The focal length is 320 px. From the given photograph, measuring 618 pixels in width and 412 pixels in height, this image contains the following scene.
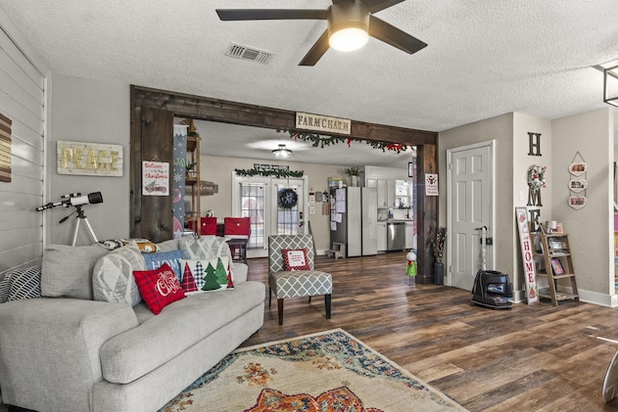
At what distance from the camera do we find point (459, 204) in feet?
15.7

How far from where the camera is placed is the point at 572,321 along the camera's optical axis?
132 inches

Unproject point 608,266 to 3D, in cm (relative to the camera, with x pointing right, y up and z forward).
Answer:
(365, -74, 385)

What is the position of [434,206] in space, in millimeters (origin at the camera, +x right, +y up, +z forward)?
(2031, -15, 5123)

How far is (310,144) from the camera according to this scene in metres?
5.91

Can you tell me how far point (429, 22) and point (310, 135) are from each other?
2567mm

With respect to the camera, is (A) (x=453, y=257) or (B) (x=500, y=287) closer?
(B) (x=500, y=287)

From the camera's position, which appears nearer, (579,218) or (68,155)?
(68,155)

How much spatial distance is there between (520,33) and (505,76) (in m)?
0.82

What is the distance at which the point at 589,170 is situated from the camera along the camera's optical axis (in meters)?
4.04

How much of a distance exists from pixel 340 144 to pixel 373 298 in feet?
9.76

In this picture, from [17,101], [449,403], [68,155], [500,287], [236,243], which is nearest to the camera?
[449,403]

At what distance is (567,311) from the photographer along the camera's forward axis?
12.1 feet

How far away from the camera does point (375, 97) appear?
3590mm

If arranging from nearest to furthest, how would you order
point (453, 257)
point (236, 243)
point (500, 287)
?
1. point (500, 287)
2. point (453, 257)
3. point (236, 243)

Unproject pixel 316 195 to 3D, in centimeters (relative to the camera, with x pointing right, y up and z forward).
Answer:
(21, 28, 830)

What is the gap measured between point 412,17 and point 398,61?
0.64 metres

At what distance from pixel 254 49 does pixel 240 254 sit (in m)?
4.23

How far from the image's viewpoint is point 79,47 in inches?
98.4

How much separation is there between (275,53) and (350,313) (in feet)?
9.01

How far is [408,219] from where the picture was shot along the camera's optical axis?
8.85 m

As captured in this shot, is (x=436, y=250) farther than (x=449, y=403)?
Yes

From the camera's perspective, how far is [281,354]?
2.53 m
